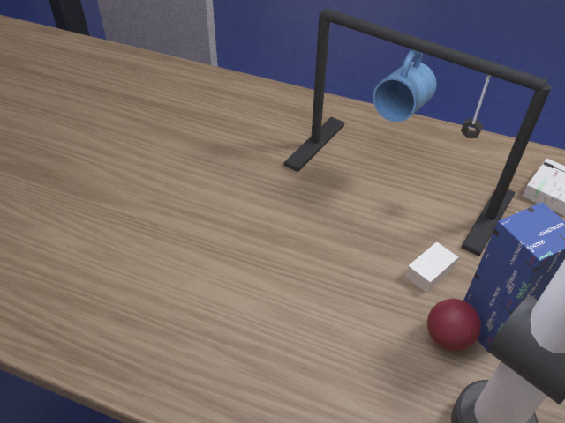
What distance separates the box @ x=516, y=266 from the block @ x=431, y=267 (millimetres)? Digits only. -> 176
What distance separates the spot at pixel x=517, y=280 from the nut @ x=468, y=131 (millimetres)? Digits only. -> 274
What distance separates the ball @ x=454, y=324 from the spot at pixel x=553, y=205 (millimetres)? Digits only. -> 348
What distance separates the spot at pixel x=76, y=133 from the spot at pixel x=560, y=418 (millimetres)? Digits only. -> 894
